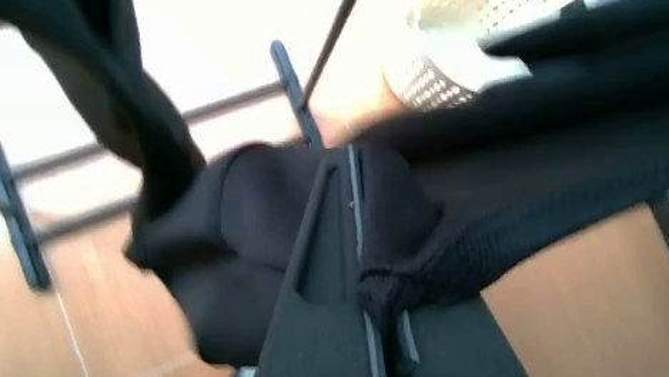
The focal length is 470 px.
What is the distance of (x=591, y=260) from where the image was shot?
1381mm

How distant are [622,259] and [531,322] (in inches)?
14.72

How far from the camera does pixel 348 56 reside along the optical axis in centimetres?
127.6

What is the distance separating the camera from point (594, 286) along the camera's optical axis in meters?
1.369

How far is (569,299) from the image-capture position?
134.2 cm

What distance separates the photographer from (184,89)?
114.8 cm

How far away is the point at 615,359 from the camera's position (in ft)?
4.396

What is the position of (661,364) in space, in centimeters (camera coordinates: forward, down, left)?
(136.9, 51.8, -95.9)

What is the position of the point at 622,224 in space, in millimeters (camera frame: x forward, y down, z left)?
(1418, 111, -876)

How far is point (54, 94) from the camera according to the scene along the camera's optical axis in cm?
115.1

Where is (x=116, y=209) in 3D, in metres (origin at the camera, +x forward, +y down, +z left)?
(1.154, 0.052, 0.548)

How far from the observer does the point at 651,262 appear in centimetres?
142.8

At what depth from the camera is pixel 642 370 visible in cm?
135.2
